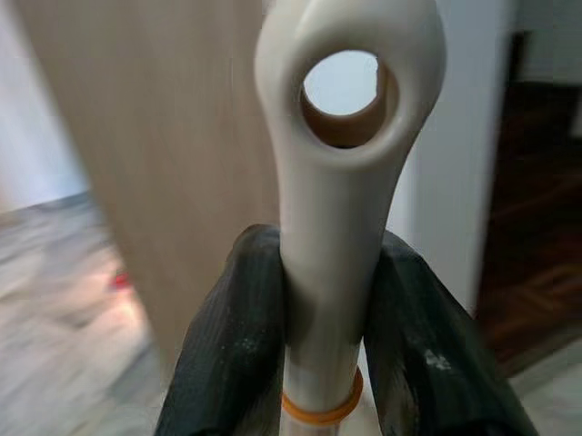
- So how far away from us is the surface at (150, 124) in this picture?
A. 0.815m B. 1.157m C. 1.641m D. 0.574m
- A
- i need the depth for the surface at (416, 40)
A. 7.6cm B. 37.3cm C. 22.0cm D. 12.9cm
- A
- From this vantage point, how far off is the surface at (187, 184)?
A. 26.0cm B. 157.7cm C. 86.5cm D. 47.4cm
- C
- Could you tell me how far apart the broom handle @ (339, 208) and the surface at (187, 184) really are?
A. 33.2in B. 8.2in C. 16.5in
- A
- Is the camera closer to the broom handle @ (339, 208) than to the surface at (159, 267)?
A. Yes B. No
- A
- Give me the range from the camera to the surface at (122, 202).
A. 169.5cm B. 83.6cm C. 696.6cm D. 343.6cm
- B
